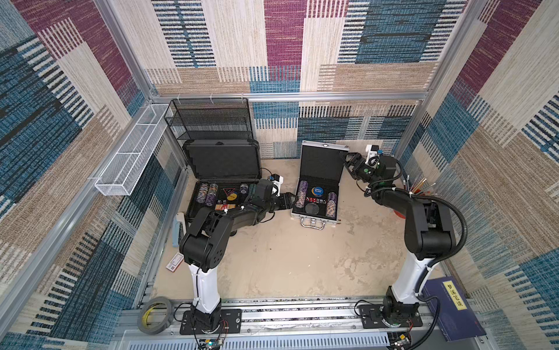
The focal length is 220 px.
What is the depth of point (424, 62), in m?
0.87
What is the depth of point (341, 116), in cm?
107.5
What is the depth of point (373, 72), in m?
0.90
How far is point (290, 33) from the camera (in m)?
0.78
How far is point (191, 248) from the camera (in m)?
0.52
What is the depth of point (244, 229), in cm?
97.0
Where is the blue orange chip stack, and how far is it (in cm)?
(201, 198), 102.2 cm
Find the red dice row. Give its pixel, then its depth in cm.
(308, 199), 104.1 cm
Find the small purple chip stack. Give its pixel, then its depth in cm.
(243, 189), 105.8 cm
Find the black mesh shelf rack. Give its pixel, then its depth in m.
(197, 118), 1.055 m
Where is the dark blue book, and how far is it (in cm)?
(458, 318), 74.1 cm
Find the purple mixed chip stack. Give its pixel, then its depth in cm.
(210, 198), 102.1 cm
